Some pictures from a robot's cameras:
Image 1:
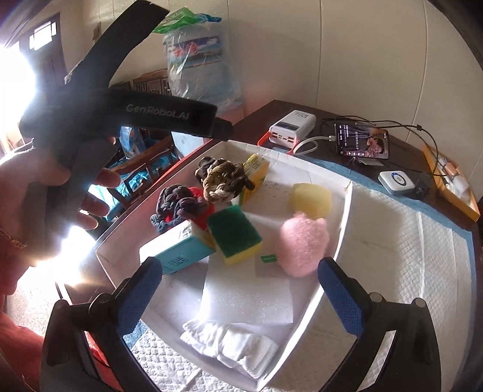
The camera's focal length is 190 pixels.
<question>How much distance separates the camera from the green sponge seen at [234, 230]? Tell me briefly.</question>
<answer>Close to 0.195 m.</answer>
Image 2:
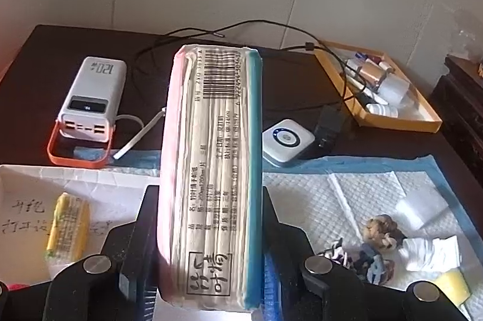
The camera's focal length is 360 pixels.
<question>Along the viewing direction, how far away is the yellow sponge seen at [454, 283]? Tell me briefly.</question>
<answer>That's 0.295 m.</answer>
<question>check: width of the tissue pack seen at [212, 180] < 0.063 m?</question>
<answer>yep</answer>
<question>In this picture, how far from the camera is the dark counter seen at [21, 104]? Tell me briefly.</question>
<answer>Looks like 0.489 m.</answer>
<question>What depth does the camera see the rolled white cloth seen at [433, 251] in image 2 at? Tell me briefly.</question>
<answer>Looks like 0.362 m.</answer>
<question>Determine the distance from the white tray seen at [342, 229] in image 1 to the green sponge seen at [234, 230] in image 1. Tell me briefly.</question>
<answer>Straight line: 0.129 m.</answer>
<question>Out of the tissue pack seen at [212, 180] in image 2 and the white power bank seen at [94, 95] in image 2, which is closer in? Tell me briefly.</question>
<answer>The nearer one is the tissue pack.</answer>
